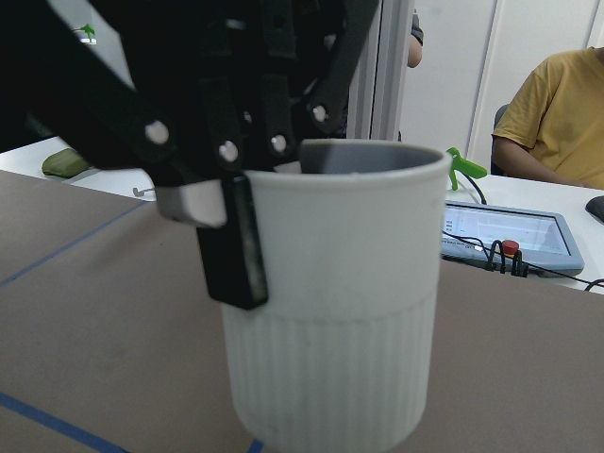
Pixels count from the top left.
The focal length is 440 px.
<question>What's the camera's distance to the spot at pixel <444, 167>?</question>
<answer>0.141 m</answer>
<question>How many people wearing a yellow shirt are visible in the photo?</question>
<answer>One person</answer>
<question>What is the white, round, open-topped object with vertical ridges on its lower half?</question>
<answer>A white cup</answer>
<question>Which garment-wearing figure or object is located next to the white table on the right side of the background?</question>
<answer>A person in a yellow shirt is next to the white table.</answer>
